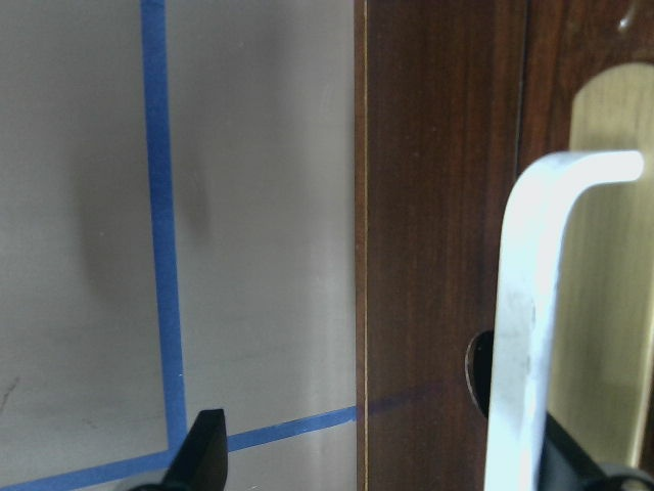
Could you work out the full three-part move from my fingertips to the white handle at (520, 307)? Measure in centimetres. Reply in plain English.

3.4 cm right, 4.8 cm up and 4.0 cm back in the gripper frame.

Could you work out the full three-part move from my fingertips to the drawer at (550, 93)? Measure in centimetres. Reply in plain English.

5.6 cm right, 10.6 cm up and 0.1 cm back in the gripper frame.

